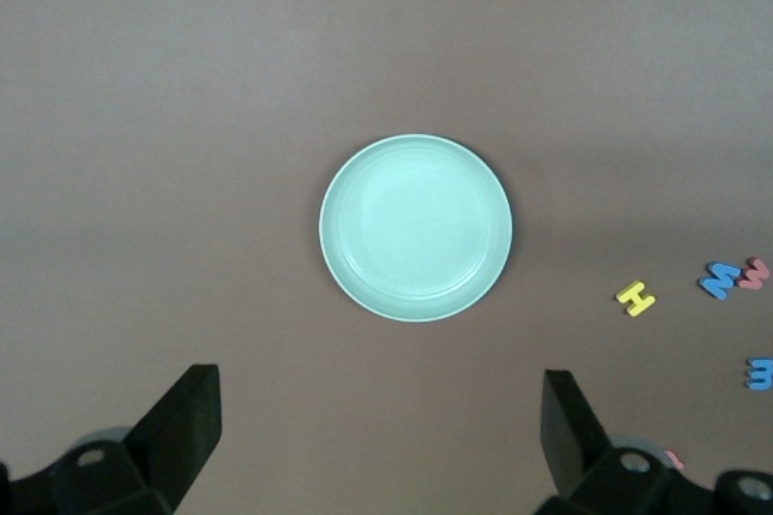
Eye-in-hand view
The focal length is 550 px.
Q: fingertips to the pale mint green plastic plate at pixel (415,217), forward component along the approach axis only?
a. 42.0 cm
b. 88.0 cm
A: a.
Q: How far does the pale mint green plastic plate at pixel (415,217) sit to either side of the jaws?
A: 0.7 cm right.
